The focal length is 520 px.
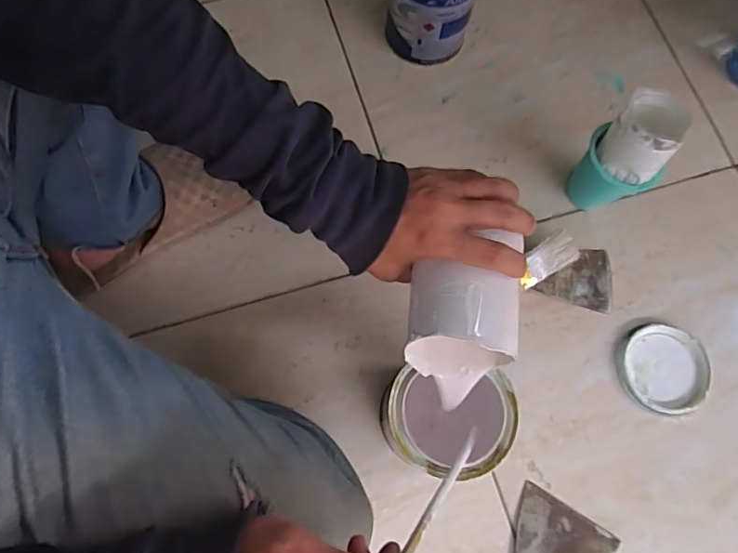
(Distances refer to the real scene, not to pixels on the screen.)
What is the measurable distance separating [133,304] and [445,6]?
17.84 inches

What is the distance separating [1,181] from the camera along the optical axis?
1.177 feet

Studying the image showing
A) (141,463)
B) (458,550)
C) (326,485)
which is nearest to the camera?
(141,463)

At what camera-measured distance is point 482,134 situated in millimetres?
618

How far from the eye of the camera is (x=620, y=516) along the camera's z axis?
503 mm

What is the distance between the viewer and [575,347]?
1.791 ft

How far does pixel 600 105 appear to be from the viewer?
0.635 metres

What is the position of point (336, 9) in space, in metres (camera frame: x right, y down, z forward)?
(-0.042, -0.339, 0.647)

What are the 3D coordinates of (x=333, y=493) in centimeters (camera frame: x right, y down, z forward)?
(-2.6, 15.4, 37.2)

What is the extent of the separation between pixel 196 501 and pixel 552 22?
0.681 meters

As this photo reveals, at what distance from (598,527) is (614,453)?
7.1cm

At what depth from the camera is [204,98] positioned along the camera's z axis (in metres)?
0.292

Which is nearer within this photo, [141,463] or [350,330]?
[141,463]

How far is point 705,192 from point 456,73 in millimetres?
324

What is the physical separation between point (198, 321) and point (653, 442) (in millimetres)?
476

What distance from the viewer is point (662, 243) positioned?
0.579m

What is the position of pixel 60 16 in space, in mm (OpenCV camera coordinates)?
(-147, -124, 242)

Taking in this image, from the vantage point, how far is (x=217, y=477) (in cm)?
34.5

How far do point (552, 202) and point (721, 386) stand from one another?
0.260 meters

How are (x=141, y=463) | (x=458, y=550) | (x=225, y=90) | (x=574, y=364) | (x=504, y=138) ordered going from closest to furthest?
(x=225, y=90) < (x=141, y=463) < (x=458, y=550) < (x=574, y=364) < (x=504, y=138)

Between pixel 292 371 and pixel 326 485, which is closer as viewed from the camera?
pixel 326 485

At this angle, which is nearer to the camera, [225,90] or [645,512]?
[225,90]

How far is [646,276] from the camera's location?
57.1 centimetres
